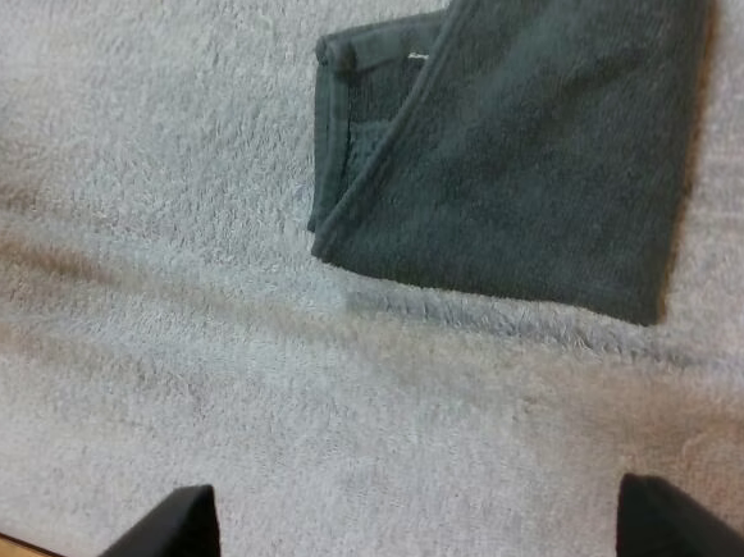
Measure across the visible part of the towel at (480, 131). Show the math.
Physical size ~ 16.6 cm
Edges: (315, 108), (685, 161)
Size in the image = sqrt((685 - 315)**2 + (161 - 108)**2) = 374 px
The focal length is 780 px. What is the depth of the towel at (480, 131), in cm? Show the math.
Distance = focal length * physical size / size in the image = 780 * 16.6 / 374 = 34.6 cm
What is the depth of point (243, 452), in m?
0.372
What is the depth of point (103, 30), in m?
0.429
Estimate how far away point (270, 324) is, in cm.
37.3
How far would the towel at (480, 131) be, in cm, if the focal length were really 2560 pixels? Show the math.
Distance = focal length * physical size / size in the image = 2560 * 16.6 / 374 = 113.6 cm
